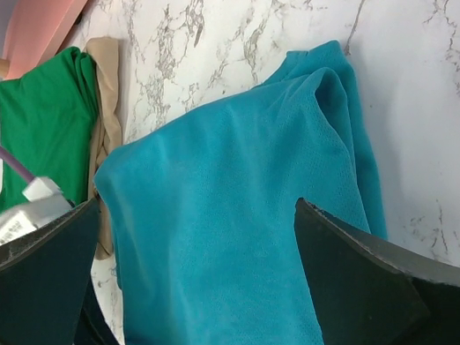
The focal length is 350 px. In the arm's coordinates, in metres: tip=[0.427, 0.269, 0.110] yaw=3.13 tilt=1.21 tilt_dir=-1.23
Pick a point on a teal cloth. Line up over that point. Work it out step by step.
Teal cloth: at (201, 193)
Where the gripper would land: (276, 214)
Error right in the image ≈ -0.050 m
Error up in the image ≈ 0.015 m
Image right, in the arm's axes = (cos(yaw), sin(yaw)) = (cos(3.13), sin(3.13)) = (-1.000, 0.012)
Image up, in the arm's axes = (-sin(yaw), cos(yaw)) = (-0.012, -1.000)
Move = error right × image right + error up × image up = -0.050 × (-1.000, 0.012) + 0.015 × (-0.012, -1.000) = (0.050, -0.016) m
Target = tip + move = (0.427, 0.269) + (0.050, -0.016) = (0.477, 0.253) m
Distance to move = √(0.050² + (-0.016)²) = 0.052 m
Lined up before moving (within 0.02 m)? 0.052 ≥ 0.02, so no
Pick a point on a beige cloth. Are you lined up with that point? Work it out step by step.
Beige cloth: at (103, 48)
Where the gripper would land: (276, 214)
Error right in the image ≈ -0.192 m
Error up in the image ≈ 0.180 m
Image right, in the arm's axes = (cos(yaw), sin(yaw)) = (cos(3.13), sin(3.13)) = (-1.000, 0.012)
Image up, in the arm's axes = (-sin(yaw), cos(yaw)) = (-0.012, -1.000)
Move = error right × image right + error up × image up = -0.192 × (-1.000, 0.012) + 0.180 × (-0.012, -1.000) = (0.190, -0.182) m
Target = tip + move = (0.427, 0.269) + (0.190, -0.182) = (0.617, 0.087) m
Distance to move = √(0.190² + (-0.182)²) = 0.263 m
Lined up (within 0.02 m)? 0.263 ≥ 0.02, so no
